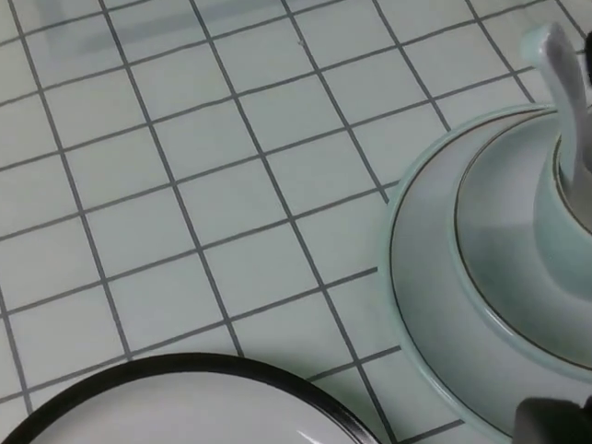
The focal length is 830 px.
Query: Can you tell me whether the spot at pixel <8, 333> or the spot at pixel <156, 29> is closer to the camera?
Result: spot at pixel <8, 333>
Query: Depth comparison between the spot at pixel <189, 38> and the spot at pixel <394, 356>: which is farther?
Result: spot at pixel <189, 38>
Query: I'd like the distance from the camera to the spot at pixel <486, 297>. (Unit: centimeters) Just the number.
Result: 34.8
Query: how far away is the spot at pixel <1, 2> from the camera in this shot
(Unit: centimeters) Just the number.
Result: 46.1
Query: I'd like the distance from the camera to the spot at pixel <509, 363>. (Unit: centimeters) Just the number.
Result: 35.1
